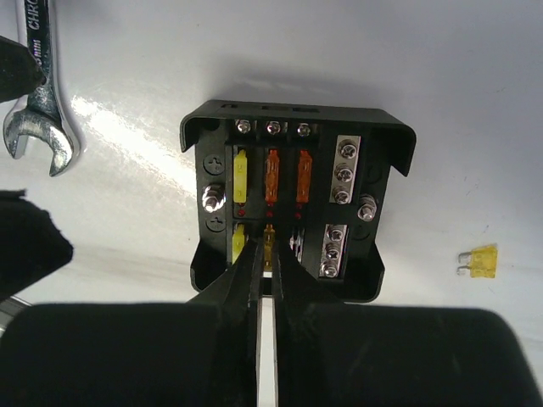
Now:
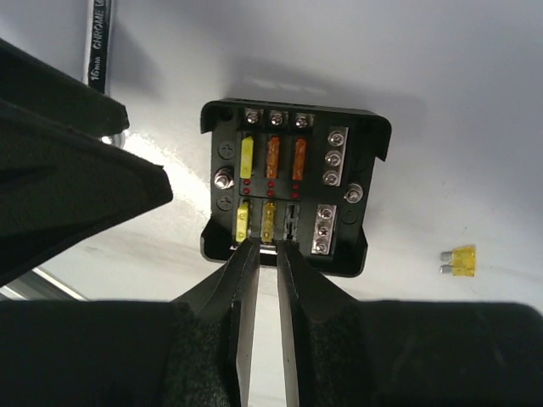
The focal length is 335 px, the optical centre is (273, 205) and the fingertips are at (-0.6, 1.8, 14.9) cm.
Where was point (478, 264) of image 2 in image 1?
[499, 263]
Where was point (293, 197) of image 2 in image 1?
[297, 218]
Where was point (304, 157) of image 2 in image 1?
[309, 175]
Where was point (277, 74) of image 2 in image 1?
[271, 74]
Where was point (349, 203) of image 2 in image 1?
[362, 221]
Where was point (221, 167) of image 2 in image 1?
[209, 184]
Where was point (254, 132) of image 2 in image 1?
[248, 146]
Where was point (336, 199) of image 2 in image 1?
[346, 216]
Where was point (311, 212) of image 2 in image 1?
[318, 233]
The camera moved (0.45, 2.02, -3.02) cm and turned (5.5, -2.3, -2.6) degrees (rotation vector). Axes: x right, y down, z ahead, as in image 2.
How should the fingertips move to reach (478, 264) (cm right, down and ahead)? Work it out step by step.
Match in image 1: (499, 263)
Lens distortion: small
Corrected for the turn = (499, 263) rotated by (-5.5, 2.3, 2.6) degrees = (521, 310)
Parallax in y = 310 - 264 = 46 px
Pixels from centre = 310 - 205 = 105 px
Depth = (focal length · move down - pixels from centre · move ahead) / parallax = (335 · 2.02 - 105 · (-3.02)) / 46 = (676.7 - (-317.1)) / 46 = 993.8 / 46 = 21.6 cm
Right of the camera ≈ 13.4 cm
Down from the camera ≈ 3.8 cm
Offset = (right, down, depth) - fingertips = (13.4, 3.8, 21.6) - (-0.6, 1.8, 14.9) = (14.0, 2.0, 6.7) cm
Between the fingers? no
